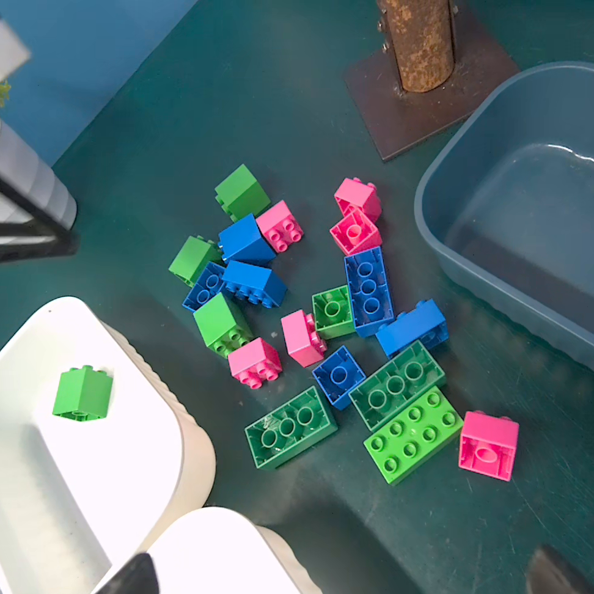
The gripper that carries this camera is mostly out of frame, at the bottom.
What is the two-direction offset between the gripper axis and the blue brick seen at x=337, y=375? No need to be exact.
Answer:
1 centimetre right and 8 centimetres down.
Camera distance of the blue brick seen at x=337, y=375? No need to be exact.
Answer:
31 centimetres.
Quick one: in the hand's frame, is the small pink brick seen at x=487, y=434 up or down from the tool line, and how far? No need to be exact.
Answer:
7 centimetres down.
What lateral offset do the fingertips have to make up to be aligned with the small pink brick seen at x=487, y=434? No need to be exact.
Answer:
10 centimetres right.
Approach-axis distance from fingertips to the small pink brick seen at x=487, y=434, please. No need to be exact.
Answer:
14 centimetres.
